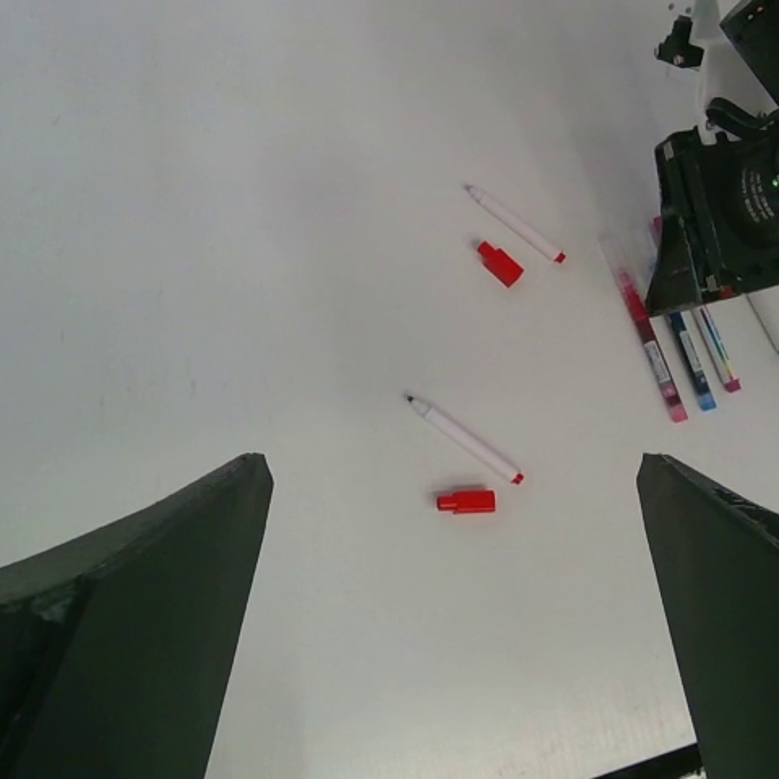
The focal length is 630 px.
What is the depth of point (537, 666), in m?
0.368
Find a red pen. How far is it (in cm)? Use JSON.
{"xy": [622, 275], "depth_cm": 45.3}
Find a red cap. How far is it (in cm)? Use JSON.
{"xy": [499, 263], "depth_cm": 42.5}
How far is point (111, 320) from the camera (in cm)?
36.6
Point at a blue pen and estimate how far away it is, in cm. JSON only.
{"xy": [675, 320], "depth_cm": 44.8}
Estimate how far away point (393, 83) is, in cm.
45.6
